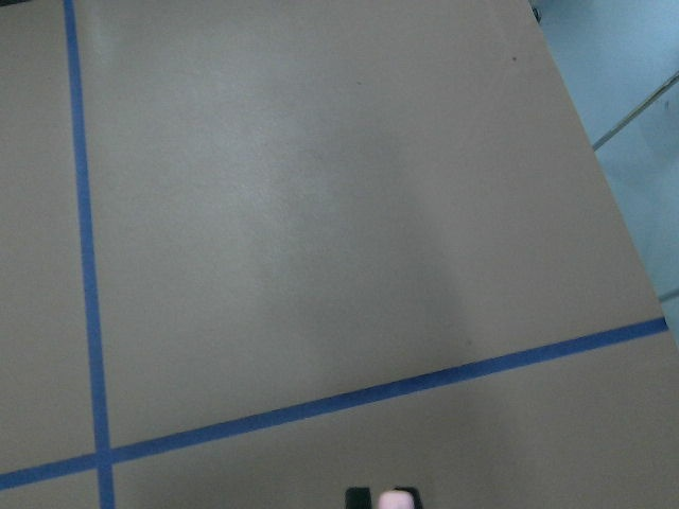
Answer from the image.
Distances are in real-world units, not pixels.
How much is the distance from pixel (x=376, y=396) to pixel (x=659, y=438)? -> Approx. 7.4 inches.
How much is the distance from pixel (x=609, y=41) to pixel (x=146, y=262)? -> Approx. 63.1 inches.
How much is the distance from pixel (x=449, y=297) to pixel (x=433, y=279)? -> Approx. 0.7 inches.
